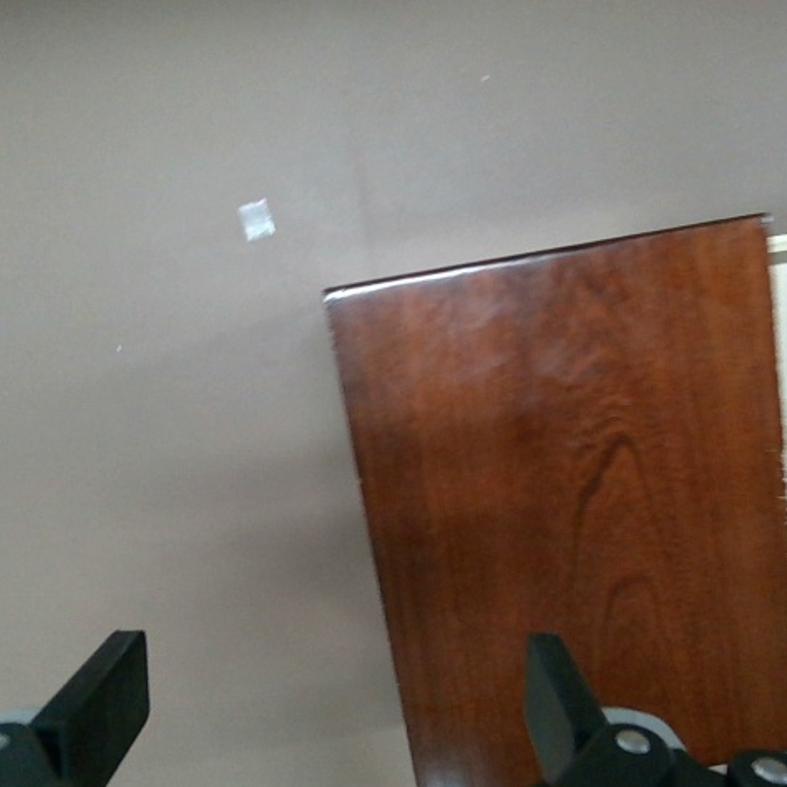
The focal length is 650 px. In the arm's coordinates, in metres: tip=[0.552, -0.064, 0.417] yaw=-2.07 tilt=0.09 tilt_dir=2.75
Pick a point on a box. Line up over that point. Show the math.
Box: pixel (573, 517)
Where the gripper would land: (357, 447)
Gap right in the picture ≈ 0.128 m
Gap up in the picture ≈ -0.045 m
Picture right, in the arm's axes = (cos(yaw), sin(yaw)) = (cos(-2.07), sin(-2.07)) = (-0.479, -0.878)
Picture up, in the arm's axes = (-sin(yaw), cos(yaw)) = (0.878, -0.479)
Move = gap right · picture right + gap up · picture up = 0.128 · (-0.479, -0.878) + (-0.045) · (0.878, -0.479) = (-0.101, -0.091) m
Target = tip + move = (0.552, -0.064) + (-0.101, -0.091) = (0.451, -0.155) m
Length of the move = √((-0.101)² + (-0.091)²) = 0.136 m
Lined up already (within 0.02 m)? 0.136 ≥ 0.02, so no
